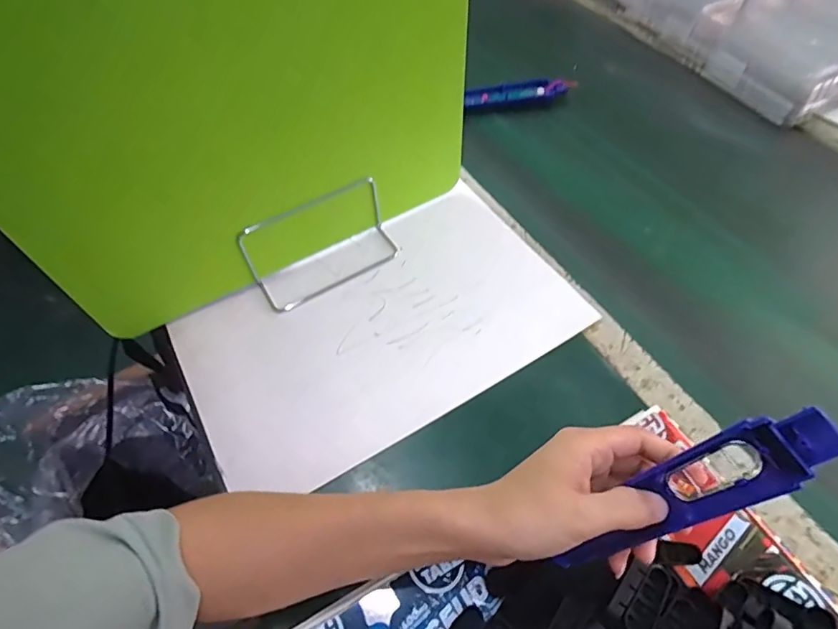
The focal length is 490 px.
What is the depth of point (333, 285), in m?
0.47
